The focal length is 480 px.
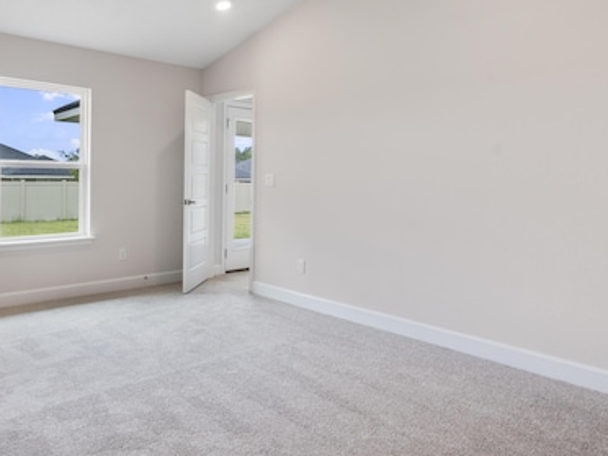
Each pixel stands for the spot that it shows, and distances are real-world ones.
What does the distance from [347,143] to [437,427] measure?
2.34 meters

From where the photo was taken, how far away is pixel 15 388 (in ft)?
8.46

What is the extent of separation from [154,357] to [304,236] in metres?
1.86

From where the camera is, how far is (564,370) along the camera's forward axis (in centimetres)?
329

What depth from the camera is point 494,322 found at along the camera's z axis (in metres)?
3.57

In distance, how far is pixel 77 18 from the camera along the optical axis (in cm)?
379

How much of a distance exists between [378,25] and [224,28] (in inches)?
60.7

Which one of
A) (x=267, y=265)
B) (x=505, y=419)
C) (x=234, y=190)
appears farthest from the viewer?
(x=234, y=190)

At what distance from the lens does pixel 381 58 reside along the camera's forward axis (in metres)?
3.93

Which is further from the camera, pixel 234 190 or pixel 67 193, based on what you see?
pixel 234 190

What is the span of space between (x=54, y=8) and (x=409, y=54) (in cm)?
290

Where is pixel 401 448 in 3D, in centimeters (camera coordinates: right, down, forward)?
(41, 97, 237)

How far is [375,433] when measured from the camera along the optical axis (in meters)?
2.47

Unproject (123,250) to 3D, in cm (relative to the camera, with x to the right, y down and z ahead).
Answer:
(-193, 24, 491)

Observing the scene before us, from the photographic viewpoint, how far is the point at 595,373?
3.20 m

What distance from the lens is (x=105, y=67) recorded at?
4554mm

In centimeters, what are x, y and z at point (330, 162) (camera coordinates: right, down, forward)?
(21, -59, 430)

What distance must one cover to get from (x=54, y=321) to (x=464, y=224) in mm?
3250

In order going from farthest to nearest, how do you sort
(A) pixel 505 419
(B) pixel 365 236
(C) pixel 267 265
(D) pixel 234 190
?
(D) pixel 234 190 > (C) pixel 267 265 > (B) pixel 365 236 > (A) pixel 505 419

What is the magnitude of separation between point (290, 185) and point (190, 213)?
113cm

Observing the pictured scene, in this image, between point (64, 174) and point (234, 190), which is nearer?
point (64, 174)

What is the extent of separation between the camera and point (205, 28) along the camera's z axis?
4.45 metres
